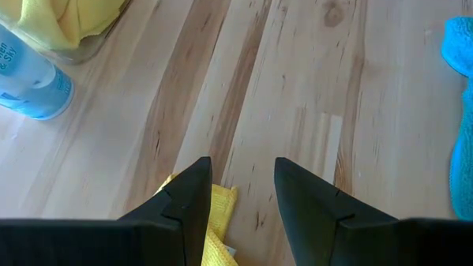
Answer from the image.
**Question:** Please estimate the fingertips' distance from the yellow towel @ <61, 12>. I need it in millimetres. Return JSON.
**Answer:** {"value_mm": 250}

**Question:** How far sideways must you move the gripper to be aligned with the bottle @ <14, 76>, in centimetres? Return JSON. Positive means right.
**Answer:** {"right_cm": -18.3}

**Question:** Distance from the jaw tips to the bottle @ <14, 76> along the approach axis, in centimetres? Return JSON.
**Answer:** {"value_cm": 11.4}

